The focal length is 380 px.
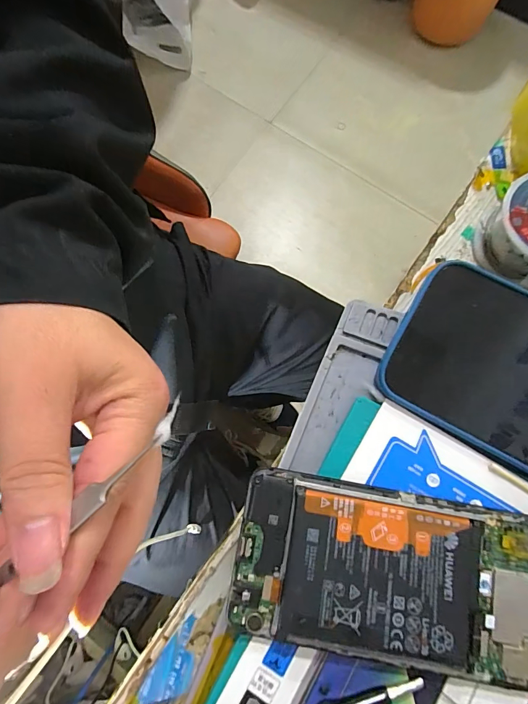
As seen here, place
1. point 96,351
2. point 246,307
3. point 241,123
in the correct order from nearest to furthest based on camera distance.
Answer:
point 96,351, point 246,307, point 241,123

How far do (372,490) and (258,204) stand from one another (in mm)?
1014

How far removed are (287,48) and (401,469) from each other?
55.92 inches

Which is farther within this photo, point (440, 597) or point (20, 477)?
point (440, 597)

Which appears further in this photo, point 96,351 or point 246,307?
point 246,307

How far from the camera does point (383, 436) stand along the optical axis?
192 millimetres

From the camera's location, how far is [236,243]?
1.976ft

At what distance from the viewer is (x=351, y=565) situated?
0.17m

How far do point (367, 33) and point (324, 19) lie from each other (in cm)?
14.3

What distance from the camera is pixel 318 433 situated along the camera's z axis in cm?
20.0

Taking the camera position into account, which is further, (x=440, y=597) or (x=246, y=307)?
(x=246, y=307)

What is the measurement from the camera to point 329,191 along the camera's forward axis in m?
1.09

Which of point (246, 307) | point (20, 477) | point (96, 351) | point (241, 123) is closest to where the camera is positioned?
point (20, 477)

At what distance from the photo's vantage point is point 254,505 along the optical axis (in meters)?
0.18

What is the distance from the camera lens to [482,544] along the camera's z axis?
0.573 feet

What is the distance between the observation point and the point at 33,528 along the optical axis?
0.399ft

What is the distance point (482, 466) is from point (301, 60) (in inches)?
54.71

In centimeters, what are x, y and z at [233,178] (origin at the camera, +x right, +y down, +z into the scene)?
(-8.5, -48.3, 108.1)

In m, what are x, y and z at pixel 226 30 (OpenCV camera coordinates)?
(-0.115, -0.995, 1.215)

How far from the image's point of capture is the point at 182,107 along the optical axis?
1102 millimetres

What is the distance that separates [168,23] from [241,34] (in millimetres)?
239

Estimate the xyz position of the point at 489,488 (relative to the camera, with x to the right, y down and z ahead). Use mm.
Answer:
(112, 69, 186)

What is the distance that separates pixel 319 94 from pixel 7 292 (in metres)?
1.30
